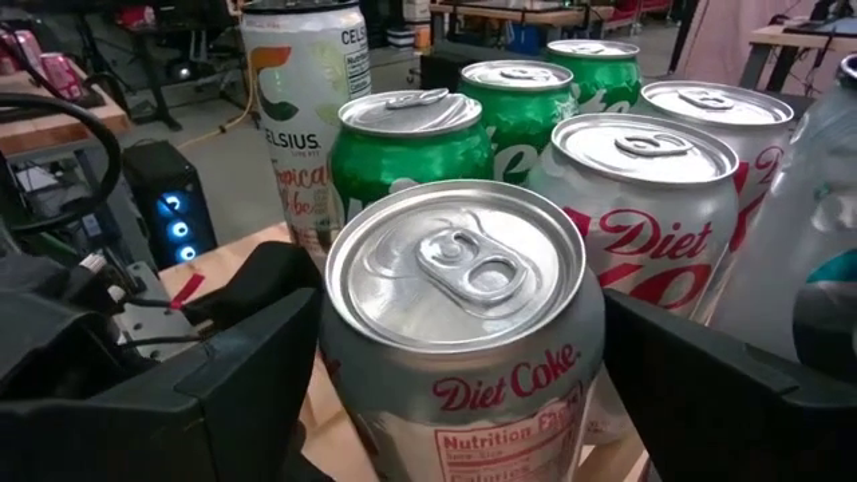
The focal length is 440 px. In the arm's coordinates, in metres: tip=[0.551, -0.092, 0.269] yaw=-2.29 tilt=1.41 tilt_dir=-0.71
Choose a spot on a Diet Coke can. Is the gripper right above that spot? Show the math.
Diet Coke can: pixel (462, 322)
Going straight down, the gripper lands at: (467, 311)
Gap right in the image ~ -0.003 m
Gap up in the image ~ -0.024 m
Image right, in the arm's axes = (cos(yaw), sin(yaw)) = (cos(-2.29), sin(-2.29)) = (-0.659, -0.752)
Image up, in the arm's axes = (-sin(yaw), cos(yaw)) = (0.752, -0.659)
Move = gap right * image right + gap up * image up = -0.003 * (-0.659, -0.752) + (-0.024) * (0.752, -0.659) = (-0.016, 0.018) m
New position = tip + move = (0.551, -0.092) + (-0.016, 0.018) = (0.535, -0.074) m
Distance to move = sqrt((-0.016)**2 + 0.018**2) = 0.024 m
Lined up (within 0.02 m)? 0.024 >= 0.02, so no
